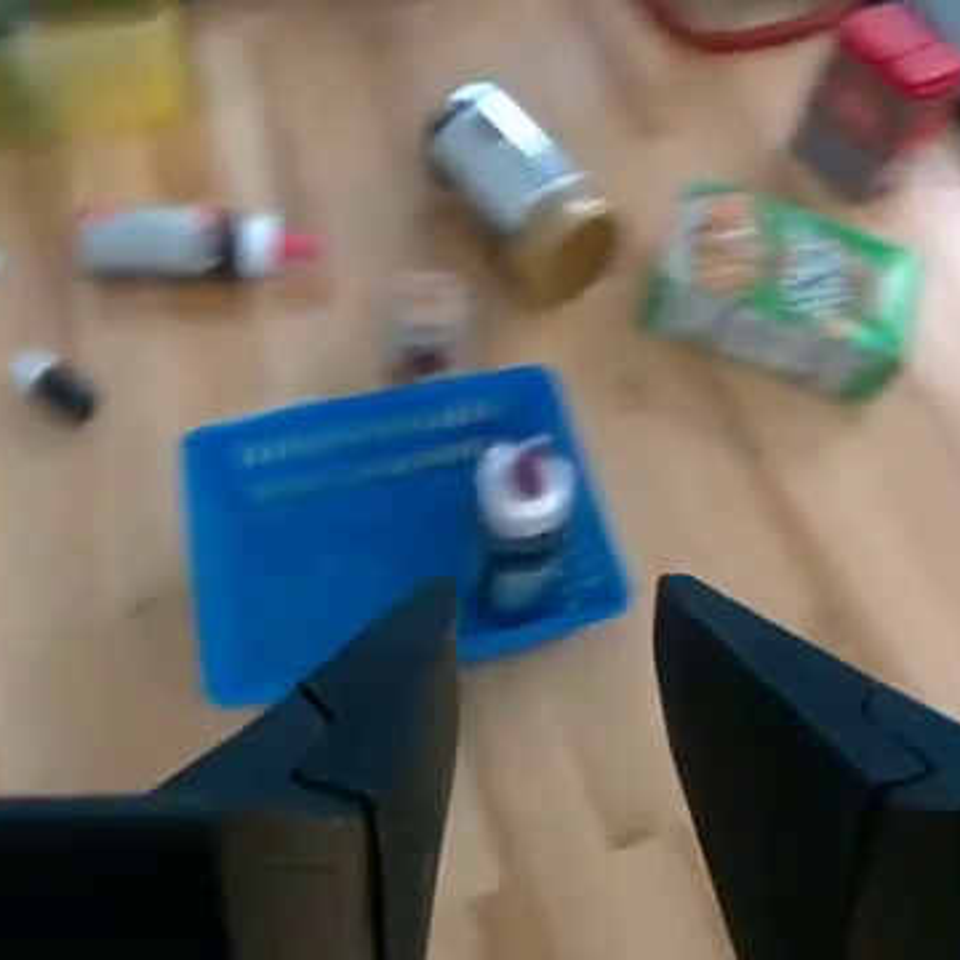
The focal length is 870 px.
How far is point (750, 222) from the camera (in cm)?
43.3
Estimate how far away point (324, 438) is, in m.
0.360
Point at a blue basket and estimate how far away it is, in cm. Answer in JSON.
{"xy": [329, 484], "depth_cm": 38.6}
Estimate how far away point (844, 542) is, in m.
0.396
